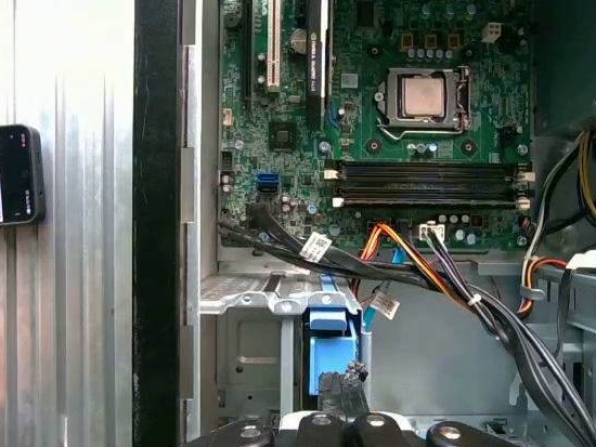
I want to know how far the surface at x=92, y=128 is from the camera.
13.9 in
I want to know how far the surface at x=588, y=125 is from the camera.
11.8 in
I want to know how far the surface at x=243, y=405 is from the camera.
13.7 in
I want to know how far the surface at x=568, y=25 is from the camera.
11.6 in
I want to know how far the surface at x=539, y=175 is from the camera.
13.4 in
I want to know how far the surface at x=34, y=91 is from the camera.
13.9 in
